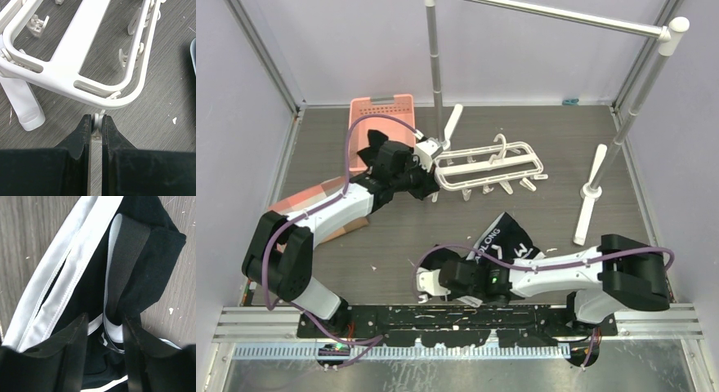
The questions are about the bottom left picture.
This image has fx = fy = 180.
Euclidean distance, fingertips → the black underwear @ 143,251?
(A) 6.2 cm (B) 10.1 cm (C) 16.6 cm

(A) 6.2 cm

